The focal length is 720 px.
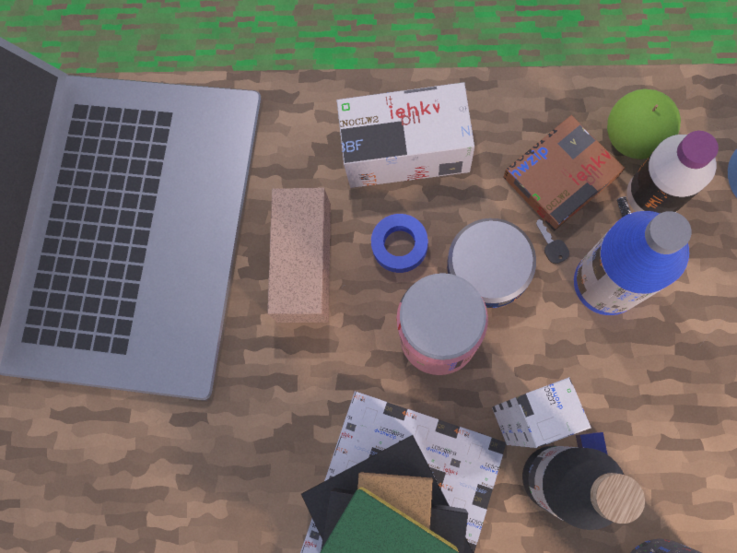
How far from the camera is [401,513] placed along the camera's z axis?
56.2cm

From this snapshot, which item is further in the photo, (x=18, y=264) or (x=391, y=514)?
(x=18, y=264)

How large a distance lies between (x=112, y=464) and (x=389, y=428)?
0.277m

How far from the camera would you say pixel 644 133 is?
2.261 feet

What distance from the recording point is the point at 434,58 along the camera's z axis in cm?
149.8

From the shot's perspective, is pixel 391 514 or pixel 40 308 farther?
pixel 40 308

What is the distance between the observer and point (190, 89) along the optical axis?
783mm

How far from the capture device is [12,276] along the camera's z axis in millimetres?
742

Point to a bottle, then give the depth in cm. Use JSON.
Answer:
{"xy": [581, 487], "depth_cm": 50.0}

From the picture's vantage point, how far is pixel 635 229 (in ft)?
1.874

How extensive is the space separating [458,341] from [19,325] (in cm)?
45.7

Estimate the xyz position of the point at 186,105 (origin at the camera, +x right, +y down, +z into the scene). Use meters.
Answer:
(-0.197, -0.185, 0.779)

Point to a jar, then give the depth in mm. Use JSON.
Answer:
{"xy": [441, 323], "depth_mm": 587}

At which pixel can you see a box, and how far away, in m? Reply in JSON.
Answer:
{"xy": [542, 416], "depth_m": 0.517}

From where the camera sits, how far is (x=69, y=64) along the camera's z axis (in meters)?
1.555

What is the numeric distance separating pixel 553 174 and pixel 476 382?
220 millimetres

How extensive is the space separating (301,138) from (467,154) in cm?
18.5

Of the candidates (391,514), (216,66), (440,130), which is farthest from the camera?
(216,66)

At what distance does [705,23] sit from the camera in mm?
1473

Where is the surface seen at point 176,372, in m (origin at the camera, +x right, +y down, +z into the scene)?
(-0.191, 0.096, 0.716)

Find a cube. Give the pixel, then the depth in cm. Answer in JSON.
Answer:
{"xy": [592, 441], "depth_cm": 66.6}
